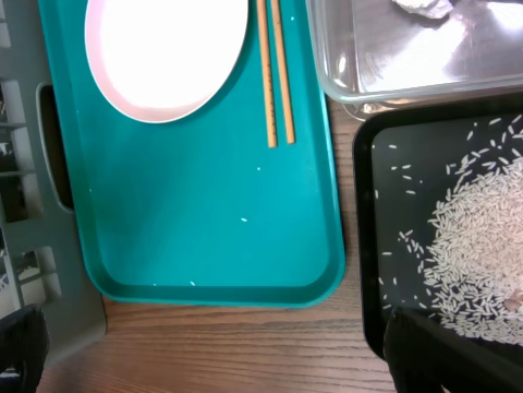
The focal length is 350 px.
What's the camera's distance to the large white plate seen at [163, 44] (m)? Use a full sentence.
Relative to the camera, the large white plate sits at a depth of 0.35 metres.
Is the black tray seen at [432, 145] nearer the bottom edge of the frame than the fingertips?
No.
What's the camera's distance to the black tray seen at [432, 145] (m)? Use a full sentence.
Relative to the camera, the black tray sits at a depth of 0.26 metres.
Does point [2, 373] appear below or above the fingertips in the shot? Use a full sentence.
In the shot, point [2, 373] is below the fingertips.
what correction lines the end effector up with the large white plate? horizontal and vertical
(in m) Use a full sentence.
Depth aside, aligning with the large white plate needs a move of 0.05 metres to the left and 0.06 metres up.
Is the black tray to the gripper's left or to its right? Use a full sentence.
In this image, the black tray sits on the gripper's right.
